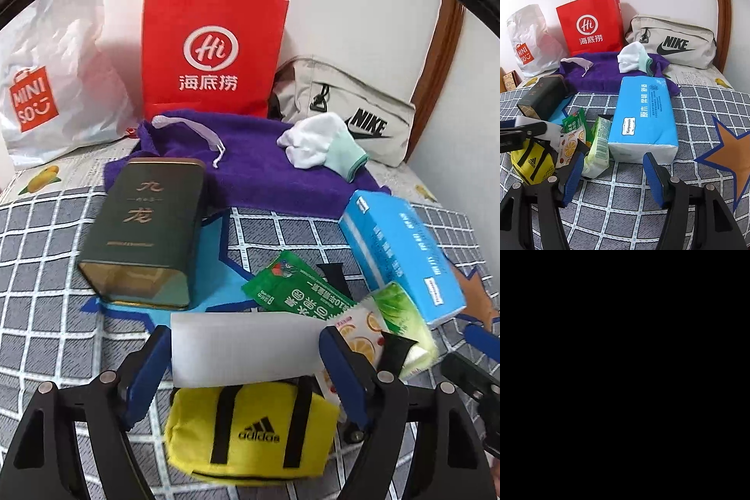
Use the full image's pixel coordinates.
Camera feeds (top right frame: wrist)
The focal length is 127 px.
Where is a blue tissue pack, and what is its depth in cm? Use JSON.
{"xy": [644, 118], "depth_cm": 16.3}
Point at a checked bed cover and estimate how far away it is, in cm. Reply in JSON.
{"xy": [714, 109], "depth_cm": 22.4}
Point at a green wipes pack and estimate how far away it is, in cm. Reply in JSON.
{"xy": [599, 147], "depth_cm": 14.5}
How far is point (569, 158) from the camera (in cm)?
17.2
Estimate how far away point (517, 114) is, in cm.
31.3
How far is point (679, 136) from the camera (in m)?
0.200
